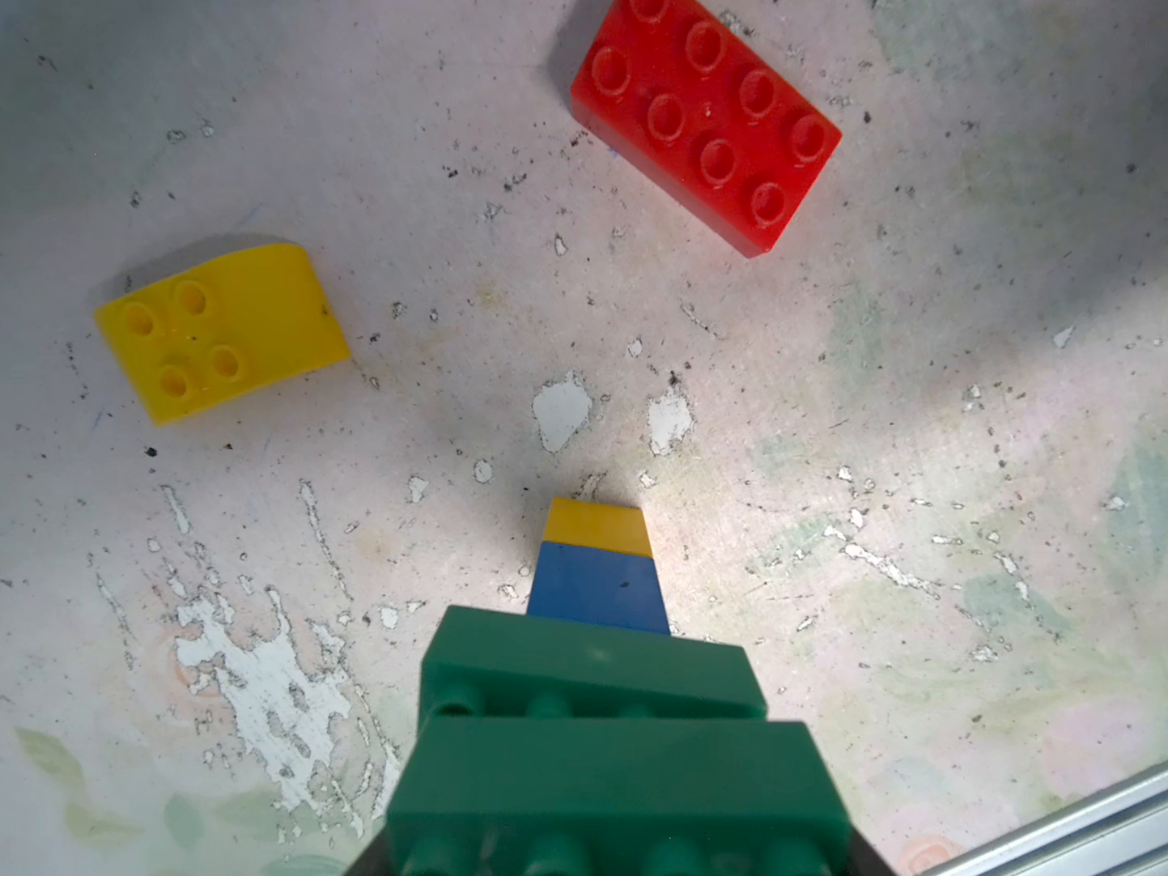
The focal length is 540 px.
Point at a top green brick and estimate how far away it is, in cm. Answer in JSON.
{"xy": [613, 788], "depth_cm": 6.6}
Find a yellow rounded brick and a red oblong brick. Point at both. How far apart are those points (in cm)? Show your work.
Yellow rounded brick: at (221, 331), depth ≈ 14.9 cm
Red oblong brick: at (702, 116), depth ≈ 13.7 cm
Offset across the image ≈ 13.8 cm
Depth offset = 14.9 - 13.7 = 1.2 cm
Straight-line distance = sqrt(offset across the image^2 + depth offset^2) = sqrt(13.8^2 + 1.2^2) = 13.9 cm
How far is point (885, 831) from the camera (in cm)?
23.8
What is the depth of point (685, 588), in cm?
19.7
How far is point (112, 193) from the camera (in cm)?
15.4
